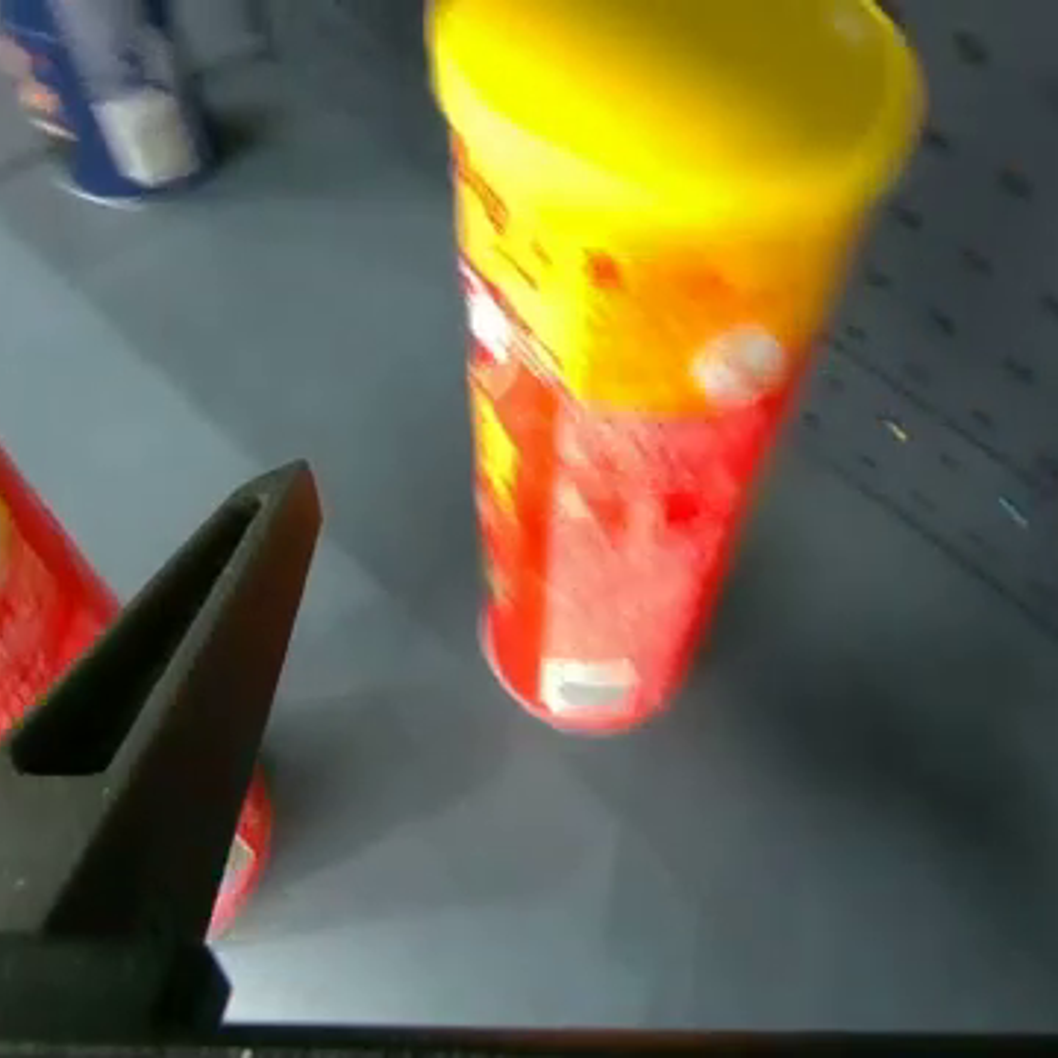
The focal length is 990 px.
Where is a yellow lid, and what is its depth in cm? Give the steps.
Location: (680, 107)
Opposite edges: (445, 110), (921, 110)
Size in pixels = 921 − 445 = 476 px
Real size ≈ 7.2 cm
Depth = focal length × real size / size in pixels = 990 × 7.2 / 476 = 15.0 cm
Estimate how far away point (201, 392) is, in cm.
37.7
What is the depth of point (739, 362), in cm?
17.0
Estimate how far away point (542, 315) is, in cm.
16.0
